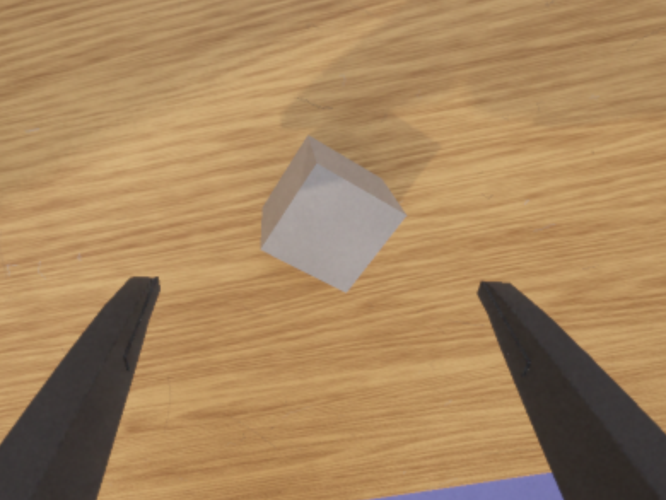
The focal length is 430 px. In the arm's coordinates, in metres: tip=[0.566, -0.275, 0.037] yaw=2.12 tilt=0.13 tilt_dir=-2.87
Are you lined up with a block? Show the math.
Block: pixel (328, 215)
Going straight down, the gripper lands at: (308, 226)
Gap right in the image ≈ 0.007 m
Gap up in the image ≈ 0.004 m
Image right, in the arm's axes = (cos(yaw), sin(yaw)) = (cos(2.12), sin(2.12)) = (-0.522, 0.853)
Image up, in the arm's axes = (-sin(yaw), cos(yaw)) = (-0.853, -0.522)
Move = gap right × image right + gap up × image up = 0.007 × (-0.522, 0.853) + 0.004 × (-0.853, -0.522) = (-0.007, 0.004) m
Goal = tip + move = (0.566, -0.275) + (-0.007, 0.004) = (0.559, -0.271) m
Length of the move = √((-0.007)² + 0.004²) = 0.008 m
Lined up (within 0.02 m)? 0.008 < 0.02, so yes
